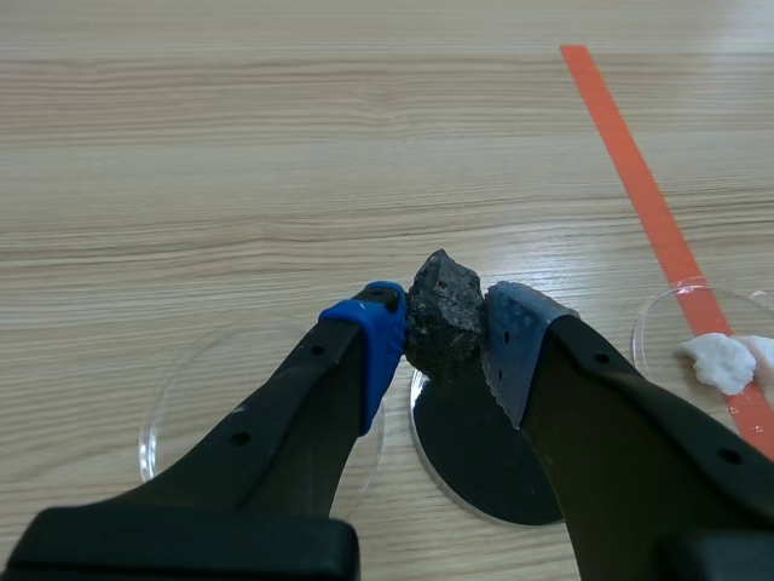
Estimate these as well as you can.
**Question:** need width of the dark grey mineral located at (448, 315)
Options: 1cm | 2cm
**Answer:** 2cm

